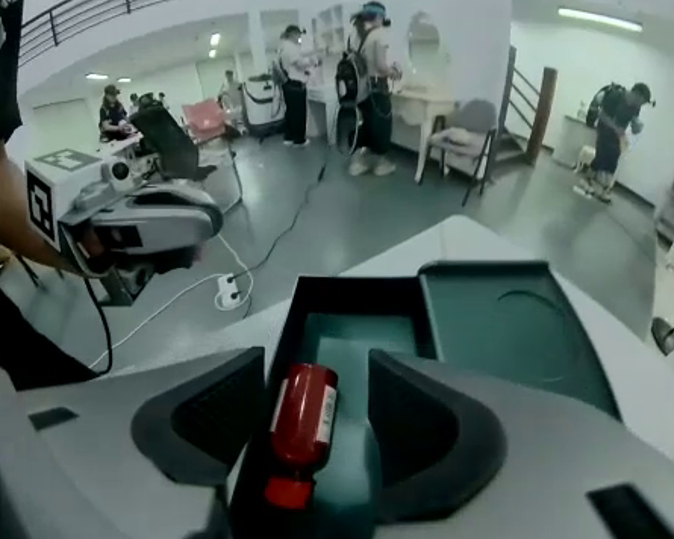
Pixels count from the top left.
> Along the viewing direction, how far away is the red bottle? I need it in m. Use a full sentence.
The camera is separated from the red bottle by 0.16 m.
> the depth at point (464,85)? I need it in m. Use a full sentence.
The camera depth at point (464,85) is 1.47 m.
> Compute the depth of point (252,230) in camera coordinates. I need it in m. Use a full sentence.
Point (252,230) is at a depth of 1.59 m.
